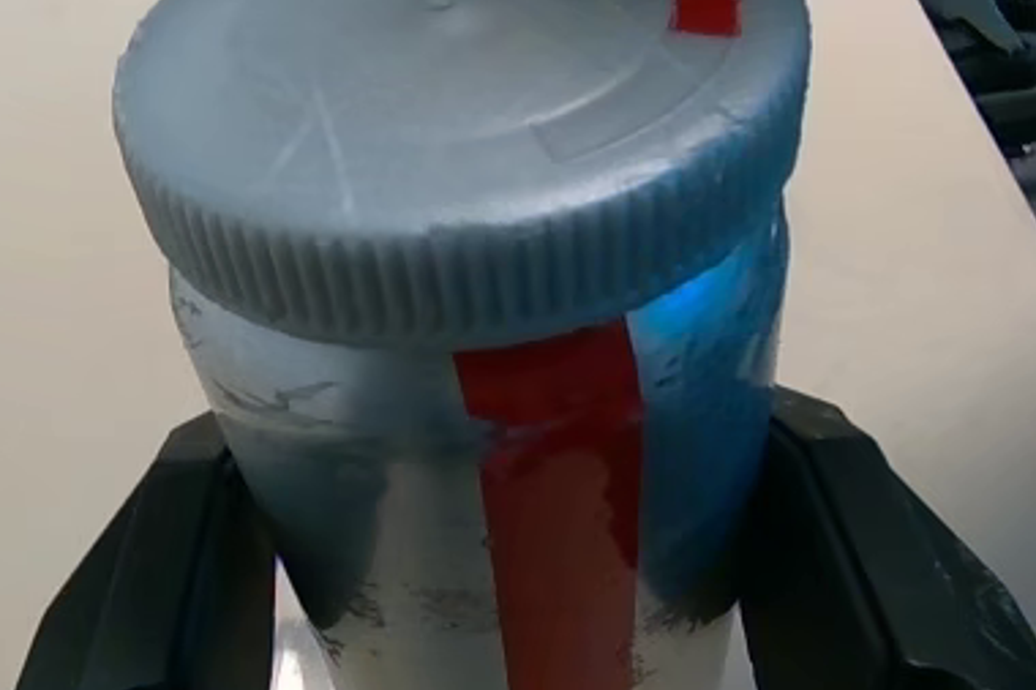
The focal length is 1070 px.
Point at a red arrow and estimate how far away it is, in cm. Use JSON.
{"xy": [707, 1], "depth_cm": 8.8}
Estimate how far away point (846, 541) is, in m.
0.10
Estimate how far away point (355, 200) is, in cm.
7.8
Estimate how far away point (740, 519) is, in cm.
11.4
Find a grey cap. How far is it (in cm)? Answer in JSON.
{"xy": [459, 110], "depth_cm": 8.2}
